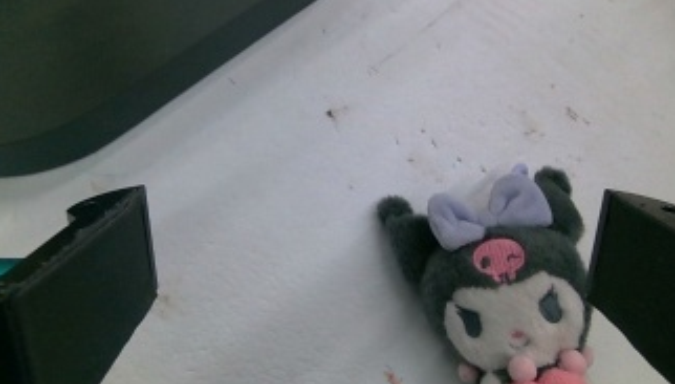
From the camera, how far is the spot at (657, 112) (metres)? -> About 0.287 m.
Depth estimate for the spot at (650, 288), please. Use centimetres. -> About 8.2 cm.
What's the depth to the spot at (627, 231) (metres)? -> It's about 0.087 m away.
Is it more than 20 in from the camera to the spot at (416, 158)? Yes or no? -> no
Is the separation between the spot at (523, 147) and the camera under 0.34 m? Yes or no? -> yes
